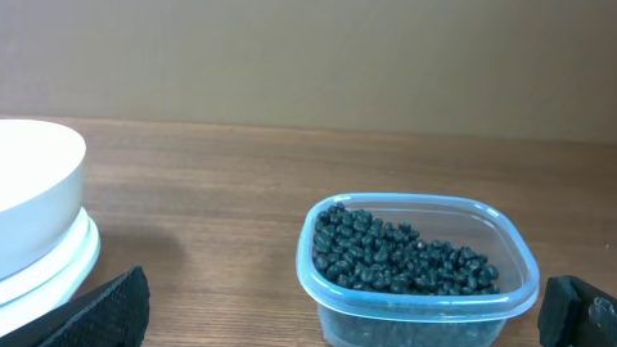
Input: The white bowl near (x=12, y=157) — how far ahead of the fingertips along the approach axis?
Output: 24.5 centimeters.
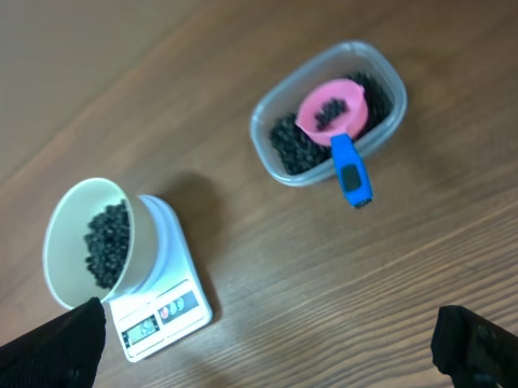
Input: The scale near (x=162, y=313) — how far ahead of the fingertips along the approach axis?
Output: 28.6 centimeters.
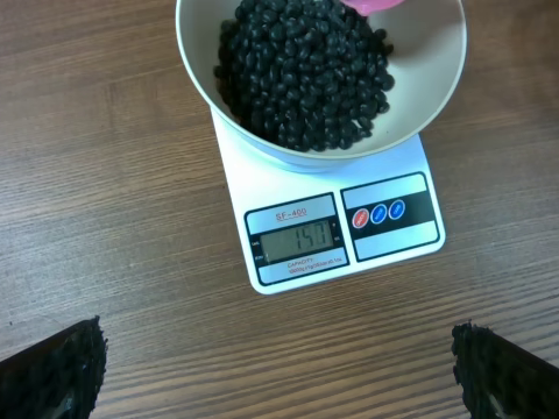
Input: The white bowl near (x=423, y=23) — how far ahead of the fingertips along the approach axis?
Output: 21.1 centimeters.
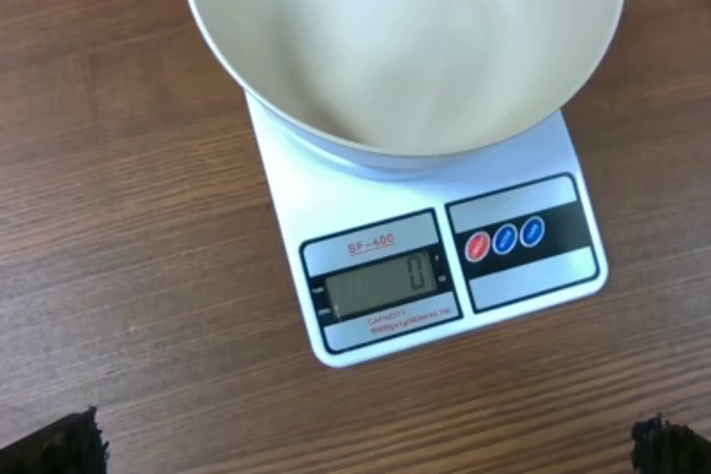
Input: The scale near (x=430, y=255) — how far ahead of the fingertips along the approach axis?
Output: 17.7 centimeters.
